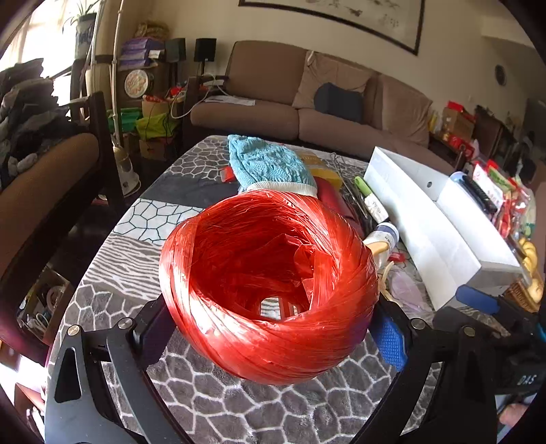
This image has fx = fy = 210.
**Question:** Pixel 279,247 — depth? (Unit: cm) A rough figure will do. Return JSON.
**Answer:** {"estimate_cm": 13}

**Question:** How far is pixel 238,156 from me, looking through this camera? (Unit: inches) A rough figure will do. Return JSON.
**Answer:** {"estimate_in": 12}

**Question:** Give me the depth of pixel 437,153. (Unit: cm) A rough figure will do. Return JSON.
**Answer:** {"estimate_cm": 126}

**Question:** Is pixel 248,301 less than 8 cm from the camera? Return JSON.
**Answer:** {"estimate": false}

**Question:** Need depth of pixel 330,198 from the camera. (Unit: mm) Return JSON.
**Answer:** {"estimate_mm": 284}

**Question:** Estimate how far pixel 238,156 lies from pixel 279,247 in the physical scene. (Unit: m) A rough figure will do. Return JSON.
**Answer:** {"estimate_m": 0.22}

